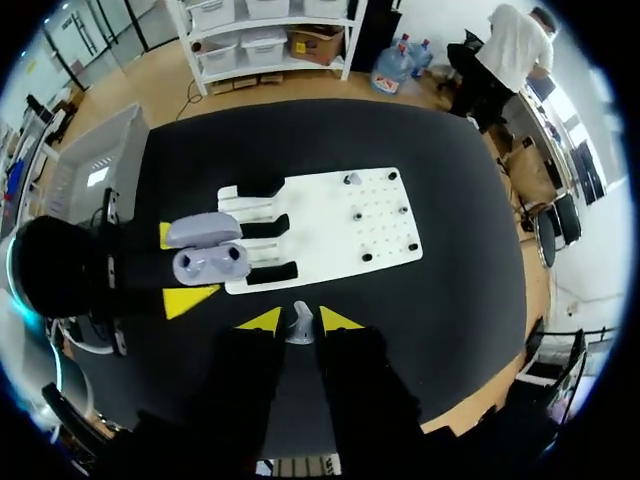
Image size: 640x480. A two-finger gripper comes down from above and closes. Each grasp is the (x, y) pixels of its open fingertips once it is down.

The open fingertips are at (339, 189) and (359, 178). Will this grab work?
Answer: Yes

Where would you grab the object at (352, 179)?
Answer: [[339, 198], [359, 170]]

